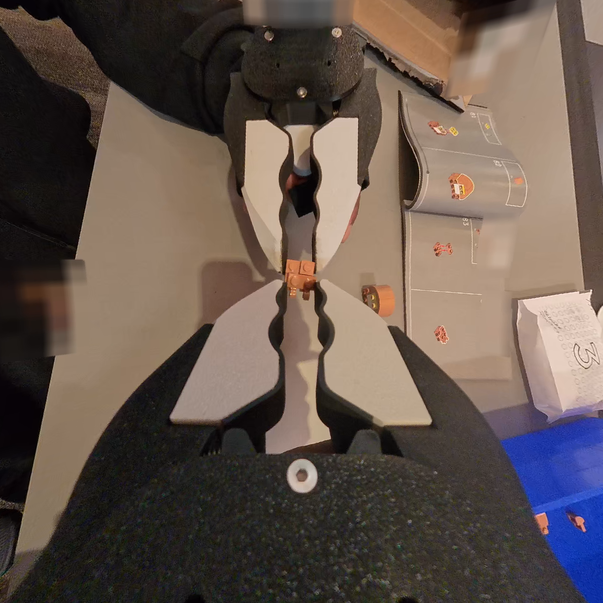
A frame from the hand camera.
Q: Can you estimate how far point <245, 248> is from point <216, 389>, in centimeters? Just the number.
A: 20.1
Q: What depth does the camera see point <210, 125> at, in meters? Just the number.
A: 0.243
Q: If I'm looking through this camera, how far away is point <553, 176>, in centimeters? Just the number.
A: 33.2
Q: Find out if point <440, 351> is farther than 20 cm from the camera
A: yes
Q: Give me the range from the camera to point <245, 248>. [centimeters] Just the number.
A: 25.3
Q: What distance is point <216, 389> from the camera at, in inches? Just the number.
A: 2.8
